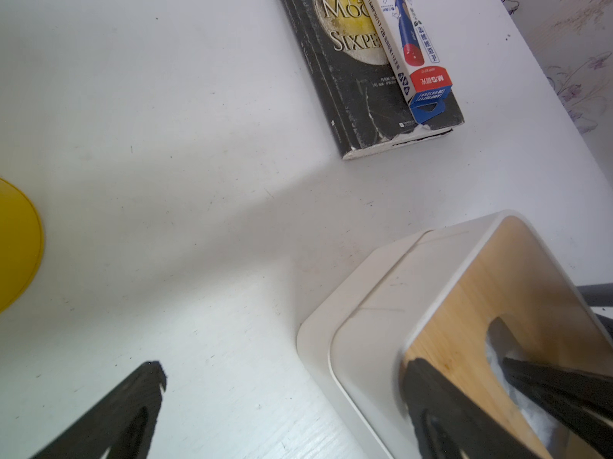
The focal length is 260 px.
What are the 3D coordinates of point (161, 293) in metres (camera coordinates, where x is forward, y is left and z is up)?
(0.166, 0.099, -0.040)

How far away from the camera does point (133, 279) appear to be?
162 mm

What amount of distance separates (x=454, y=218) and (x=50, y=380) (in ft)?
1.13

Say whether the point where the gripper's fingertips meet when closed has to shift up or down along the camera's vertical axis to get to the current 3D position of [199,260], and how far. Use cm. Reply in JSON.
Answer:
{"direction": "up", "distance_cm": 2.9}

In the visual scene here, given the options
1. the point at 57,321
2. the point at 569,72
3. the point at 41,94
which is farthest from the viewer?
the point at 569,72

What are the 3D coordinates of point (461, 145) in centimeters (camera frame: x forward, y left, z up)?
(31.1, -17.6, 9.1)

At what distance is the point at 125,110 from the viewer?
182mm

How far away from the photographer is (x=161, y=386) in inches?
3.69

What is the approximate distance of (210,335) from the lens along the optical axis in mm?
172

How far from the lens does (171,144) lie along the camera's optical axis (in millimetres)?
189

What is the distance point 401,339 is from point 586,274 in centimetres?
37.8

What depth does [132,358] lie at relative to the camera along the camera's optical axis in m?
0.15

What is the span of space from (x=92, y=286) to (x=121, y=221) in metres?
0.04

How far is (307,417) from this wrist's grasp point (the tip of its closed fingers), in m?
0.12

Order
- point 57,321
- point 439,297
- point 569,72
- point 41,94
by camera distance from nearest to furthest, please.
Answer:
point 439,297, point 57,321, point 41,94, point 569,72

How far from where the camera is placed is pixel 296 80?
24.6cm

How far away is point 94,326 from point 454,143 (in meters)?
0.37

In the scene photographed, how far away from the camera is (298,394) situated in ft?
0.61

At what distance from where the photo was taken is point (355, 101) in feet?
0.80

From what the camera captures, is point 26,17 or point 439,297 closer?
point 439,297

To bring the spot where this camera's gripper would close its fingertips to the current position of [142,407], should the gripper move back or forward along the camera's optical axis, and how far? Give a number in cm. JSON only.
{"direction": "back", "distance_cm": 1.7}

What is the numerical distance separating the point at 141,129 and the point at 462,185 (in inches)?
12.36

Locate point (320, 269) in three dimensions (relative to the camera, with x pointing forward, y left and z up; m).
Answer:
(0.213, -0.010, -0.031)

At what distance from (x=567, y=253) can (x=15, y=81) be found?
0.55 meters

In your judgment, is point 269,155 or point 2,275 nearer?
point 2,275

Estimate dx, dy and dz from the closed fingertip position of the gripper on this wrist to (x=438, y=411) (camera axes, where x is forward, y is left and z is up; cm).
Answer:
(-1.6, -4.6, 0.0)
